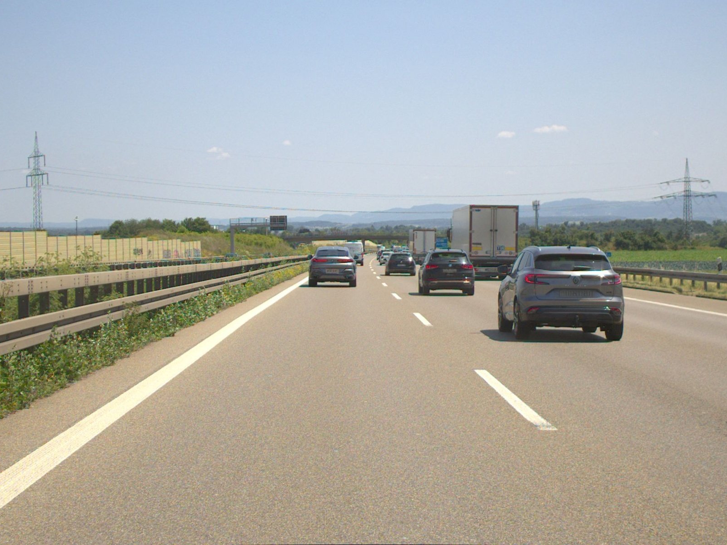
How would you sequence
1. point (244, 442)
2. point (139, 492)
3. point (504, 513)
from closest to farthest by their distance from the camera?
point (504, 513) → point (139, 492) → point (244, 442)

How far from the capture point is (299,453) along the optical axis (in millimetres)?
11479

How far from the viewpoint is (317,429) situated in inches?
513

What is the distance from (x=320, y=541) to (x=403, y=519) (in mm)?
758

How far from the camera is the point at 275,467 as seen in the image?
1081 cm

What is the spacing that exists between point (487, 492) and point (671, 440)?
324 cm

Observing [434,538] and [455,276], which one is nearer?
[434,538]

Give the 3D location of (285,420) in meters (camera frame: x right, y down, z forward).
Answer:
(-0.69, 1.29, 13.69)

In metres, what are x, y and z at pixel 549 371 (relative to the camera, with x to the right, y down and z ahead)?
(2.31, 1.22, 19.39)

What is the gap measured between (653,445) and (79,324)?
8.90 meters

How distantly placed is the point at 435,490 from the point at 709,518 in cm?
183

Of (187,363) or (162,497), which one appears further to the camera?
(187,363)

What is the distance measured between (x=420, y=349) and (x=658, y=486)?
1316 centimetres

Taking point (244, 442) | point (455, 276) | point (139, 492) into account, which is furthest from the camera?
point (455, 276)

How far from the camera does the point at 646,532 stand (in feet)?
27.8

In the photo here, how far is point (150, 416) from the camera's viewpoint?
45.5 ft

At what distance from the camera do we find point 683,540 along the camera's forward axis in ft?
27.2

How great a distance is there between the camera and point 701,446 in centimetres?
1214

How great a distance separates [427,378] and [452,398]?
2.54m

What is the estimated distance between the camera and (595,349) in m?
23.5

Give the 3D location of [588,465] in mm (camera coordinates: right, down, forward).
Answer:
(1593, 1359, 11057)

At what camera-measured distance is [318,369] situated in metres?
19.4

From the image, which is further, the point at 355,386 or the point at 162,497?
the point at 355,386
